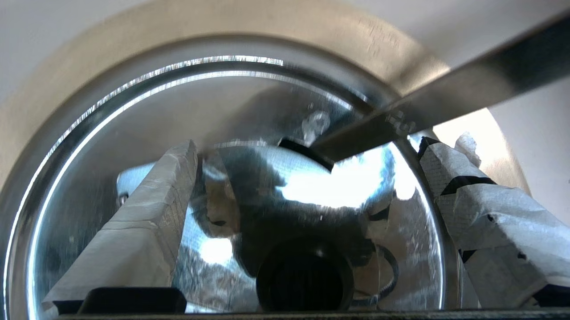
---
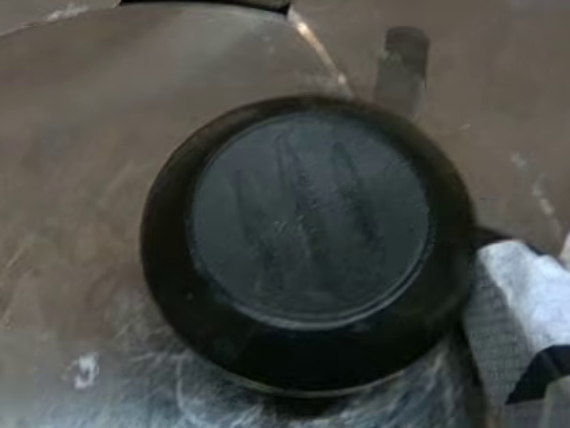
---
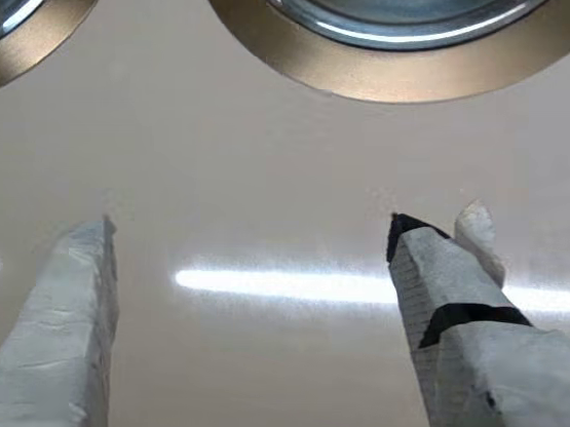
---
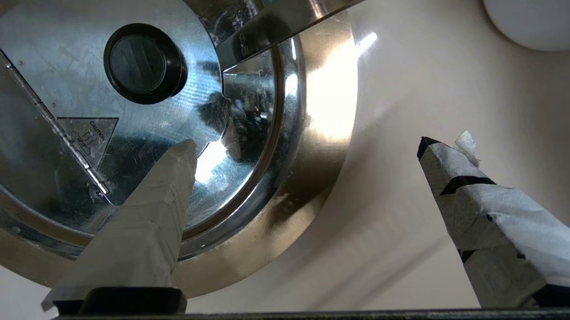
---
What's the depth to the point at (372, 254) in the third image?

17 in

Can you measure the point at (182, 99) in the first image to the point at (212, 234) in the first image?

3 in

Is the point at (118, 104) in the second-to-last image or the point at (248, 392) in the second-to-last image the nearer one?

the point at (248, 392) in the second-to-last image

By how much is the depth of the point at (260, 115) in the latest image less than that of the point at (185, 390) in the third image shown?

9 in

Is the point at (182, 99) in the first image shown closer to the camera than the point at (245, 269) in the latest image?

yes

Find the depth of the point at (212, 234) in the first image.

4 in

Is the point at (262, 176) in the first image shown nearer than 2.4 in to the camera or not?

no

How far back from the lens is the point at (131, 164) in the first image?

6 in

